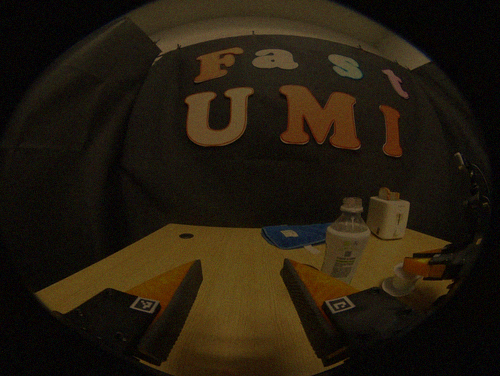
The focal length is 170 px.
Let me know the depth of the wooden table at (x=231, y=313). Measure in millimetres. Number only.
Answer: 199
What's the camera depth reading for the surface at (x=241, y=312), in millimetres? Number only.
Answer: 205
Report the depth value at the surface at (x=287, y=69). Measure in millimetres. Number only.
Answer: 624
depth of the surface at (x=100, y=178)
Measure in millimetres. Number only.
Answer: 566
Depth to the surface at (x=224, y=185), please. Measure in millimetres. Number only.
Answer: 709
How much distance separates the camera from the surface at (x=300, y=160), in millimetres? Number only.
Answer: 674
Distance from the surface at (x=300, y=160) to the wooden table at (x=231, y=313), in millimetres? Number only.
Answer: 645
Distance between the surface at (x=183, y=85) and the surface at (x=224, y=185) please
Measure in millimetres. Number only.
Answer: 654
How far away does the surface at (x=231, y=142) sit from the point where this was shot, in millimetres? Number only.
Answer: 686
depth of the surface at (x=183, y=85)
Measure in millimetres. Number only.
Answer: 683
